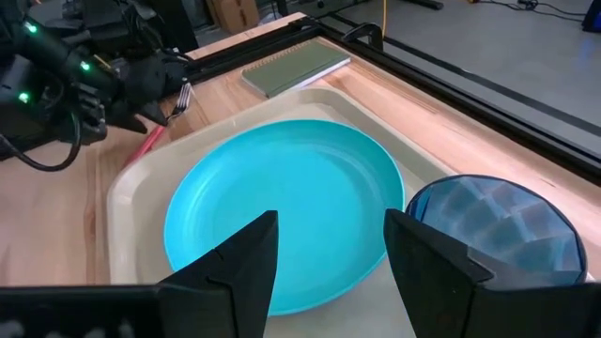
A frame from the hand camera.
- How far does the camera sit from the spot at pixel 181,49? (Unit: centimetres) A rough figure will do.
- 90 cm
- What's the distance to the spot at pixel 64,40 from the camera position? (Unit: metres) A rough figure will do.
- 0.33 m
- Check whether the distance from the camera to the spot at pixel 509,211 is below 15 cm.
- no
